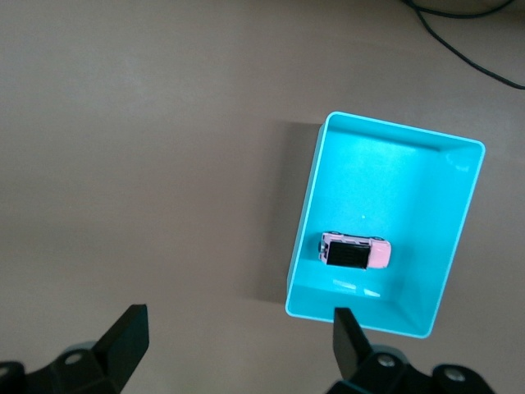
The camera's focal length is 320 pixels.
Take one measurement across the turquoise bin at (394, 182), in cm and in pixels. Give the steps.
Actual span ≈ 24.3 cm
Opposite edges: (302, 210), (457, 244)
Span in pixels = √((457 − 302)² + (244 − 210)²) = 159 px
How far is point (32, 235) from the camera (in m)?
0.582
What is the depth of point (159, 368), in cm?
62.6
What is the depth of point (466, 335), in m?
0.619
